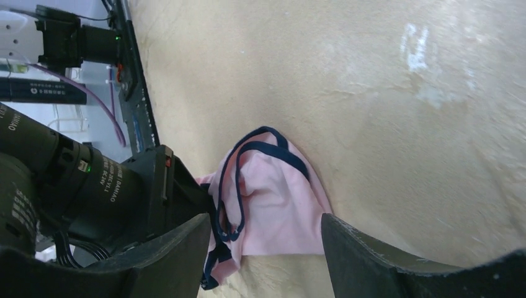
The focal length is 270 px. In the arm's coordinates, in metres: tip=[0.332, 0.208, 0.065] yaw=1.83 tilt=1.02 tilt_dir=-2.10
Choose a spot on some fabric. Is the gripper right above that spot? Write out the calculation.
Fabric: at (263, 185)
Spot straight below the gripper: (325, 200)
Gap right in the picture ≈ -0.052 m
Gap up in the picture ≈ 0.003 m
Picture right, in the arm's axes = (cos(yaw), sin(yaw)) = (cos(1.83), sin(1.83)) = (-0.256, 0.967)
Picture up, in the arm's axes = (-sin(yaw), cos(yaw)) = (-0.967, -0.256)
Move = gap right × picture right + gap up × picture up = -0.052 × (-0.256, 0.967) + 0.003 × (-0.967, -0.256) = (0.010, -0.051) m
Target = tip + move = (0.332, 0.208) + (0.010, -0.051) = (0.342, 0.157) m
Distance to move = √(0.010² + (-0.051)²) = 0.052 m
Lined up (within 0.02 m)? 0.052 ≥ 0.02, so no
